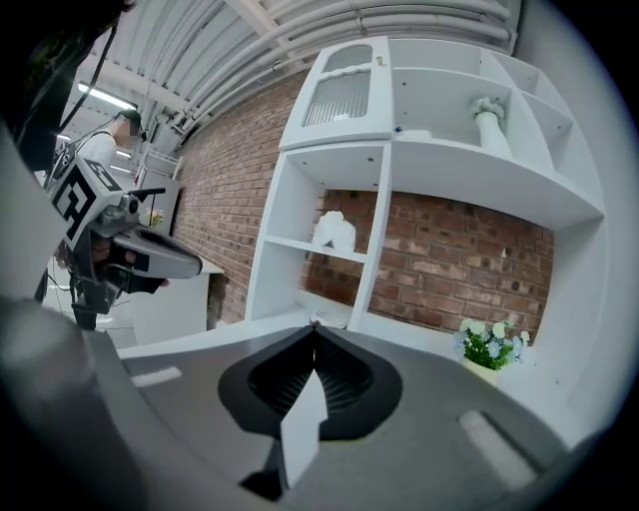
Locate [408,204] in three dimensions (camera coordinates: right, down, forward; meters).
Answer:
(0.337, -0.185, 0.499)

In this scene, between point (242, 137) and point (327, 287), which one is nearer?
point (327, 287)

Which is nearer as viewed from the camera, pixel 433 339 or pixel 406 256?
pixel 433 339

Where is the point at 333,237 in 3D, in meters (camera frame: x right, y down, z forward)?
(0.030, -0.032, 0.291)

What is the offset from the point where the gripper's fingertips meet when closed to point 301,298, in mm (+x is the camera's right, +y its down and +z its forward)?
(-60, 121, 457)

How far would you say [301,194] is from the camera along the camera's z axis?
468mm

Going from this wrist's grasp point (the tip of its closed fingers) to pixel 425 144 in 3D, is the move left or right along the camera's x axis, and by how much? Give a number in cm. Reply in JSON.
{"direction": "right", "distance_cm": 22.1}

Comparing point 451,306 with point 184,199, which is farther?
point 184,199

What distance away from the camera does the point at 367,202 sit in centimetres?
56.5

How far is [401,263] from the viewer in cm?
50.3

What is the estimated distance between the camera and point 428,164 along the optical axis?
0.275 meters

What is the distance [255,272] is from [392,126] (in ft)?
1.546

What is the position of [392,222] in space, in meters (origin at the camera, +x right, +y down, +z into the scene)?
(0.278, -0.118, 0.524)

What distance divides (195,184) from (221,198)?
2.560 ft

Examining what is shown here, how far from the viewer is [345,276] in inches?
23.08

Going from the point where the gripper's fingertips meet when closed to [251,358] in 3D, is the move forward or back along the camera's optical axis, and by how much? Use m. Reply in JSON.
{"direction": "back", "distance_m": 0.048}

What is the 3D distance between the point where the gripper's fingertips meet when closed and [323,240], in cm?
21.3

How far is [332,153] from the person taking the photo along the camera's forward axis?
325 millimetres

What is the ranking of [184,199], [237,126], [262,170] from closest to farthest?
[262,170] < [237,126] < [184,199]

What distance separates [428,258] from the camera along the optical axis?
0.464 metres

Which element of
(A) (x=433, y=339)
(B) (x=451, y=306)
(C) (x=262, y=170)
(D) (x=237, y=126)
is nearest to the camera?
(A) (x=433, y=339)

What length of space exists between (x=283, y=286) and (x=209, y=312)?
0.980m

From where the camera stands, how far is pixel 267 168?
824 mm

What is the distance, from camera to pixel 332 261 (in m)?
0.613

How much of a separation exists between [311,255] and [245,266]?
442 millimetres

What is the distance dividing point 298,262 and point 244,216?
58.1cm

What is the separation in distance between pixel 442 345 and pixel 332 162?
63.5 cm
